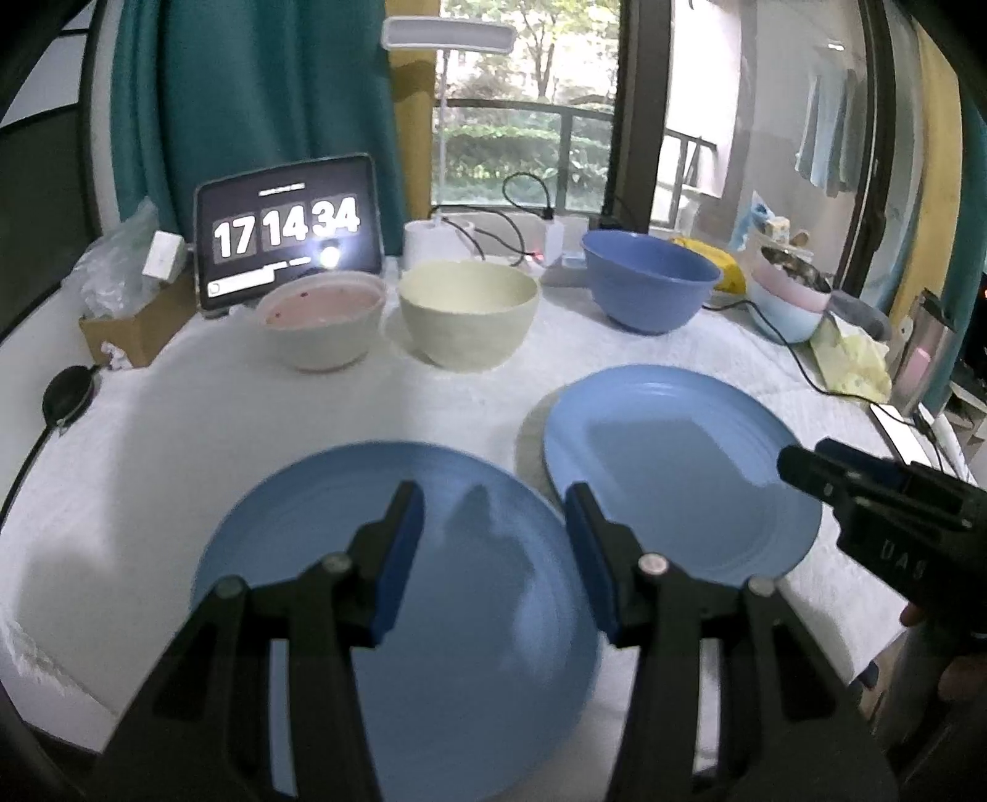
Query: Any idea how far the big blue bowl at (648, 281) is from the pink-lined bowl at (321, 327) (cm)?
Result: Around 28.1cm.
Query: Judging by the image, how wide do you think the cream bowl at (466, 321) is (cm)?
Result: Something like 10.4cm.
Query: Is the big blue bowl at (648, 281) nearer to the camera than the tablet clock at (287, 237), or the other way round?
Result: That would be the big blue bowl.
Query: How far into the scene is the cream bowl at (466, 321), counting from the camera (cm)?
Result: About 26.3cm from the camera.
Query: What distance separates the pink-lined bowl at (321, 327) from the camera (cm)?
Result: It's 25.5cm away.
